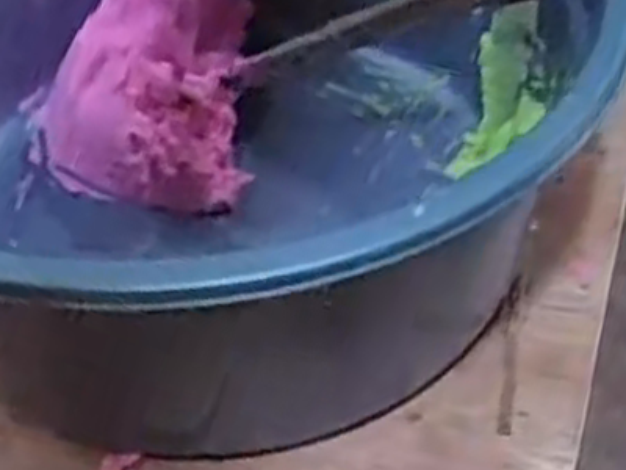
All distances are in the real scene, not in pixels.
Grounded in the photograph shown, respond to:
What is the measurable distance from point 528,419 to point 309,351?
0.11 m

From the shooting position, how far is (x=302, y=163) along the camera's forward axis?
703 millimetres

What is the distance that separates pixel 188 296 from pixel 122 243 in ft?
0.90

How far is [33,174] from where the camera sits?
69.4 centimetres

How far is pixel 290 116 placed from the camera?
2.387 feet

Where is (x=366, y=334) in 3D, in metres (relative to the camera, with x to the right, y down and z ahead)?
(0.027, 0.050, 0.583)

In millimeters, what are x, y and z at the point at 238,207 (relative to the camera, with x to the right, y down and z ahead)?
(-43, -16, 677)

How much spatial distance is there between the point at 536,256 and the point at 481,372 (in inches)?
3.14

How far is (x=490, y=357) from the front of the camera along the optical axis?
0.58 meters

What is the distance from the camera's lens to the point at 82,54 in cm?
67.8

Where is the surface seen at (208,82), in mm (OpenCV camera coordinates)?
(-59, -86, 649)

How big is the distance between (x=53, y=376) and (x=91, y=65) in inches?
7.37

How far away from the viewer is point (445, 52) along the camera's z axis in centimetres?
72.3

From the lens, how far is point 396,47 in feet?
2.39

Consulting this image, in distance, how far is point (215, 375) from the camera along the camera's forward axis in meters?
0.58

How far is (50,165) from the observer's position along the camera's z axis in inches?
27.47

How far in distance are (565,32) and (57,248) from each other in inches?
12.09

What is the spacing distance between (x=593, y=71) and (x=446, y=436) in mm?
191
